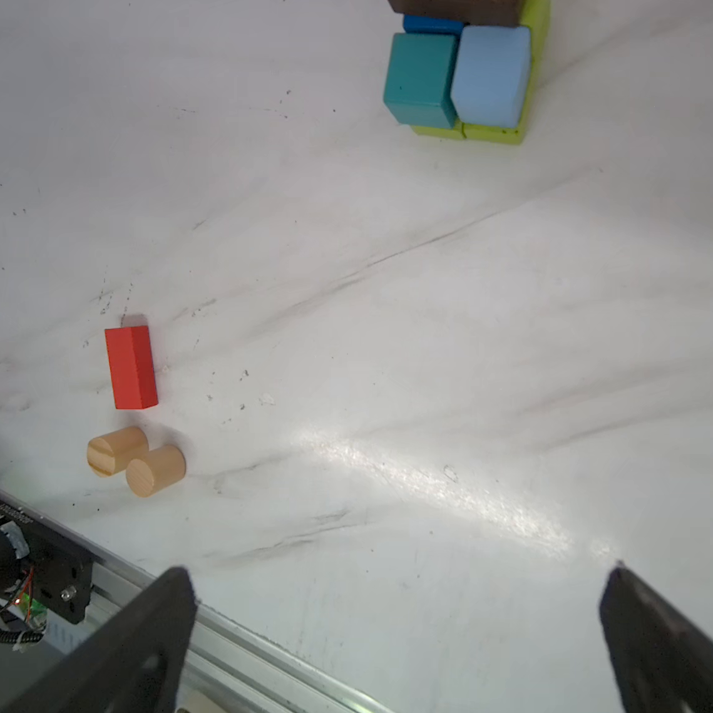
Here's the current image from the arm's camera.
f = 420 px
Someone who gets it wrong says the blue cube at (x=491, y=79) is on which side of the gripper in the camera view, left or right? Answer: Left.
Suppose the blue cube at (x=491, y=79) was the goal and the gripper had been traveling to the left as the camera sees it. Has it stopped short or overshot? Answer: Overshot.
